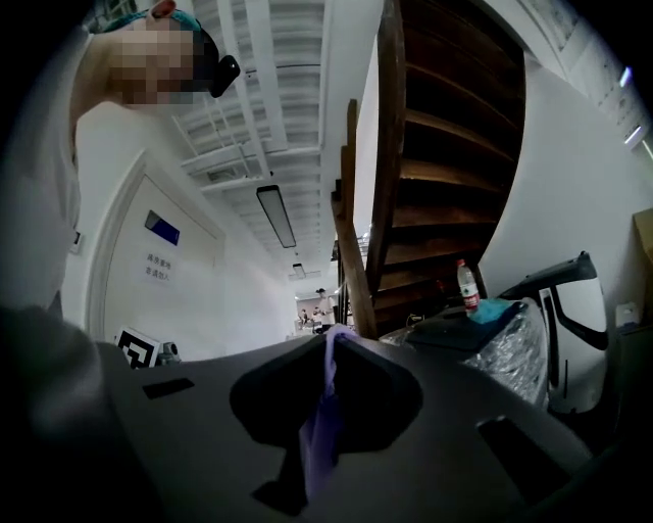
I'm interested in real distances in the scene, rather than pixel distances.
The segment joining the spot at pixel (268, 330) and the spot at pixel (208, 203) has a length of 2056mm.
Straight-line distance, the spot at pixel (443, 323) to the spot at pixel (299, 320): 4881mm.
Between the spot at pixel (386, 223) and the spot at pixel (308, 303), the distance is 4614mm.
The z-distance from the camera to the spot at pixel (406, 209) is 879mm.
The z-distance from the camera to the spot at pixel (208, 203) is 1172mm.
